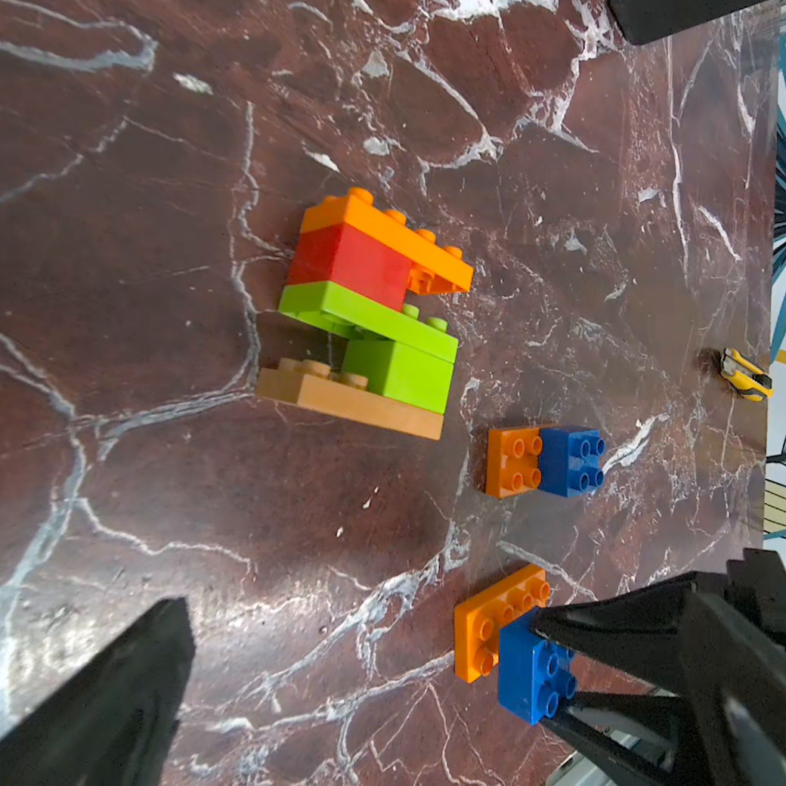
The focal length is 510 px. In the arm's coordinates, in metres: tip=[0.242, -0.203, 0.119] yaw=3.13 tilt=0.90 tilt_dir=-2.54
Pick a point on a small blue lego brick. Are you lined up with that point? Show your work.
Small blue lego brick: pixel (535, 680)
Where the gripper would land if lowered vertically: (207, 495)
Error right in the picture ≈ 0.120 m
Error up in the picture ≈ -0.092 m
Picture right, in the arm's axes = (cos(yaw), sin(yaw)) = (cos(3.13), sin(3.13)) = (-1.000, 0.012)
Picture up, in the arm's axes = (-sin(yaw), cos(yaw)) = (-0.012, -1.000)
Move = error right × picture right + error up × picture up = 0.120 × (-1.000, 0.012) + (-0.092) × (-0.012, -1.000) = (-0.119, 0.093) m
Goal = tip + move = (0.242, -0.203) + (-0.119, 0.093) = (0.123, -0.110) m
Length of the move = √((-0.119)² + 0.093²) = 0.151 m
Lined up (within 0.02 m)? 0.151 ≥ 0.02, so no
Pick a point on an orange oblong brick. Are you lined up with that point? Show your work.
Orange oblong brick: pixel (479, 617)
Where the gripper would land if lowered vertically: (207, 495)
Error right in the picture ≈ 0.125 m
Error up in the picture ≈ -0.081 m
Picture right, in the arm's axes = (cos(yaw), sin(yaw)) = (cos(3.13), sin(3.13)) = (-1.000, 0.012)
Picture up, in the arm's axes = (-sin(yaw), cos(yaw)) = (-0.012, -1.000)
Move = error right × picture right + error up × picture up = 0.125 × (-1.000, 0.012) + (-0.081) × (-0.012, -1.000) = (-0.124, 0.083) m
Goal = tip + move = (0.242, -0.203) + (-0.124, 0.083) = (0.118, -0.120) m
Length of the move = √((-0.124)² + 0.083²) = 0.149 m
Lined up (within 0.02 m)? 0.149 ≥ 0.02, so no
